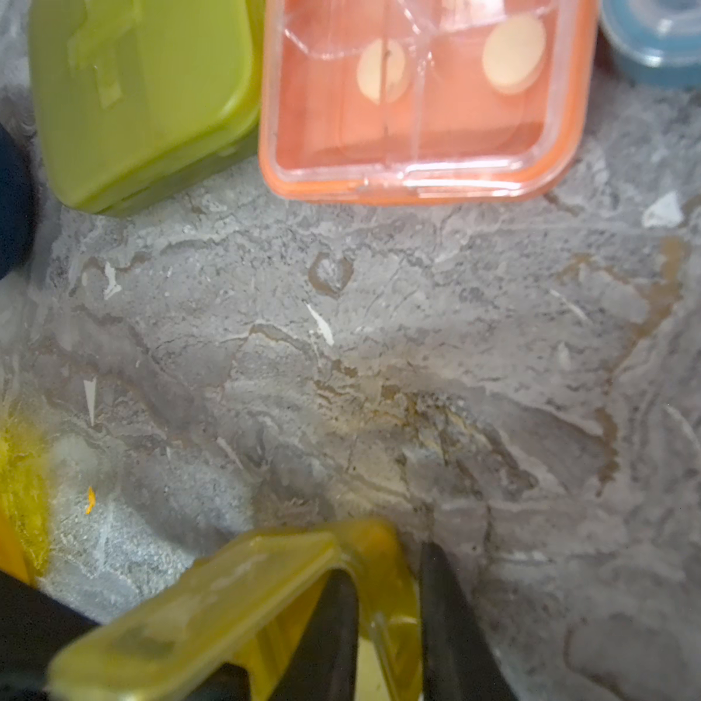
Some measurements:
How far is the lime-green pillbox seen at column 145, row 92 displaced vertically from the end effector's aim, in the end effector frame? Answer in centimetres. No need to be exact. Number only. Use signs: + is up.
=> +10
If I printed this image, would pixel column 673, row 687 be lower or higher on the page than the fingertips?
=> lower
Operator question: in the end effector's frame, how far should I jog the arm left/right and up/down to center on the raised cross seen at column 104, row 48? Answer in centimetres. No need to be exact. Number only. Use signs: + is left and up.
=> [+8, +11]
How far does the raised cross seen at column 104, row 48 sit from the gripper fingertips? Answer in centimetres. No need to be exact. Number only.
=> 16
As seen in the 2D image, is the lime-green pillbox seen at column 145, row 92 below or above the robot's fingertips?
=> above
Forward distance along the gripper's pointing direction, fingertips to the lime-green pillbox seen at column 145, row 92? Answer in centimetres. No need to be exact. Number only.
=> 6
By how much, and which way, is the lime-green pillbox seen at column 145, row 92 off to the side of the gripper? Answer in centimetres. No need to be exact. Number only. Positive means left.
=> +7
